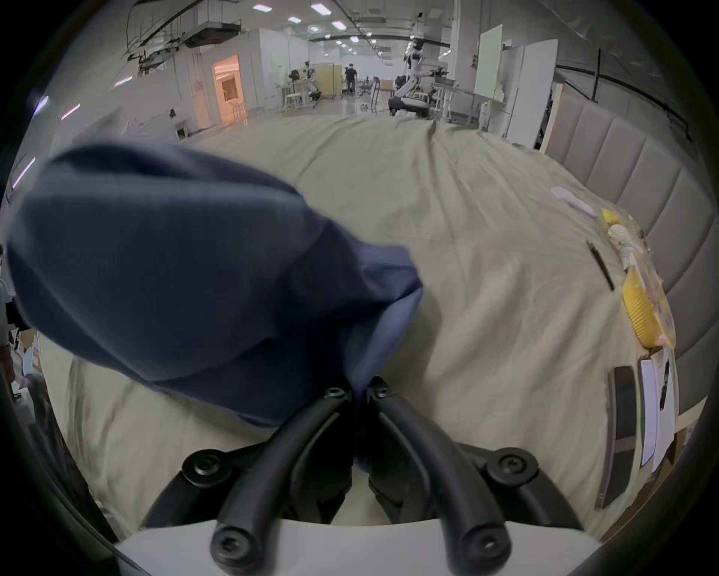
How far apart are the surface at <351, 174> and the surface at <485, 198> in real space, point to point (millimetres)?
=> 202 mm
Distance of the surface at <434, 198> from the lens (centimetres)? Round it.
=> 25 cm
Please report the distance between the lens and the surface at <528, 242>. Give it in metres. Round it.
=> 0.21 m
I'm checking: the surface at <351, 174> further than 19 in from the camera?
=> No
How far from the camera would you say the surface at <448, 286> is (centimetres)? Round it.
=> 17 cm
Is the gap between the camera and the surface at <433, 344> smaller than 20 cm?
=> Yes
